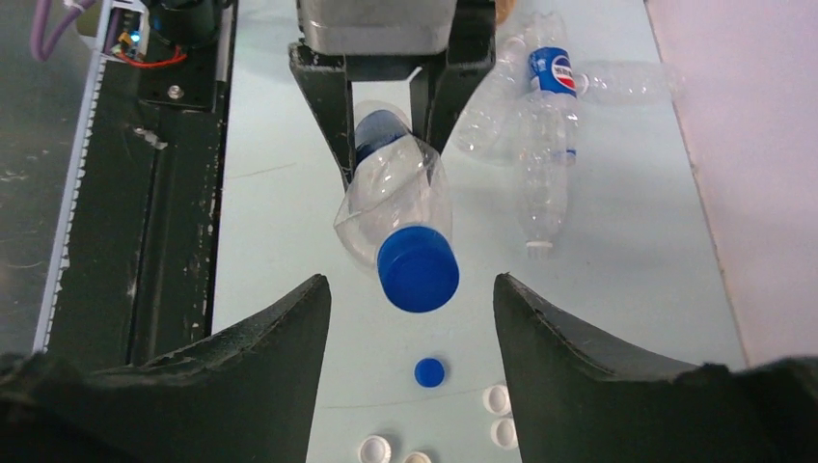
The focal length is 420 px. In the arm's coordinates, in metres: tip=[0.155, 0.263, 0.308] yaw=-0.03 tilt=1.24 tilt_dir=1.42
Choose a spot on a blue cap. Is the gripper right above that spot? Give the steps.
Blue cap: pixel (419, 272)
Spot straight below the gripper: (410, 281)
Error right in the picture ≈ 0.003 m
Error up in the picture ≈ 0.004 m
Picture right, in the arm's axes = (cos(yaw), sin(yaw)) = (cos(-0.03), sin(-0.03)) = (1.000, -0.030)
Picture up, in the arm's axes = (-sin(yaw), cos(yaw)) = (0.030, 1.000)
Move = error right × picture right + error up × picture up = 0.003 × (1.000, -0.030) + 0.004 × (0.030, 1.000) = (0.003, 0.004) m
New position = tip + move = (0.155, 0.263) + (0.003, 0.004) = (0.158, 0.267) m
Length of the move = √(0.003² + 0.004²) = 0.005 m
Lined up (within 0.02 m)? 0.005 < 0.02, so yes
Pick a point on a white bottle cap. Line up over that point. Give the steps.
White bottle cap: pixel (495, 394)
Spot straight below the gripper: (410, 281)
Error right in the picture ≈ 0.192 m
Error up in the picture ≈ -0.051 m
Picture right, in the arm's axes = (cos(yaw), sin(yaw)) = (cos(-0.03), sin(-0.03)) = (1.000, -0.030)
Picture up, in the arm's axes = (-sin(yaw), cos(yaw)) = (0.030, 1.000)
Move = error right × picture right + error up × picture up = 0.192 × (1.000, -0.030) + (-0.051) × (0.030, 1.000) = (0.190, -0.057) m
New position = tip + move = (0.155, 0.263) + (0.190, -0.057) = (0.345, 0.206) m
Length of the move = √(0.190² + (-0.057)²) = 0.198 m
Lined up to begin with (within 0.02 m)? 0.198 ≥ 0.02, so no
